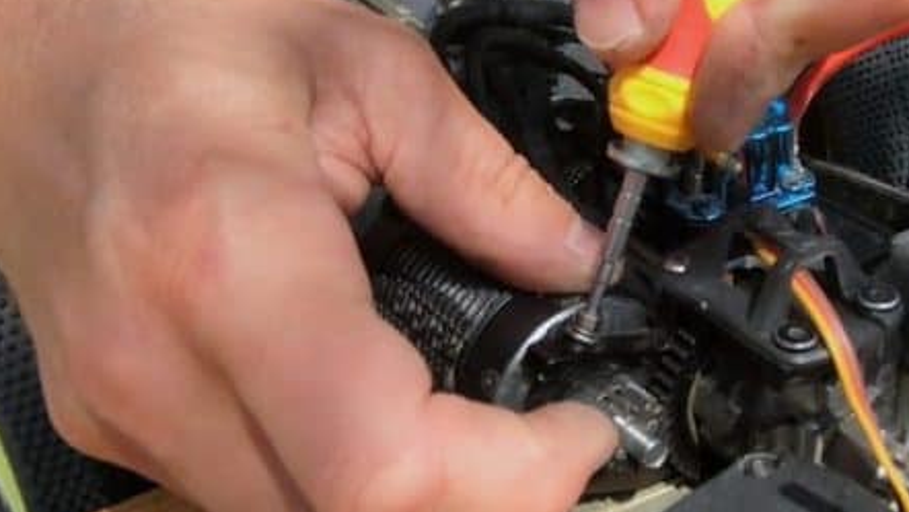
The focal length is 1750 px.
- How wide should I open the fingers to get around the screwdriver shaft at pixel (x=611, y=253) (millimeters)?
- 5 millimetres
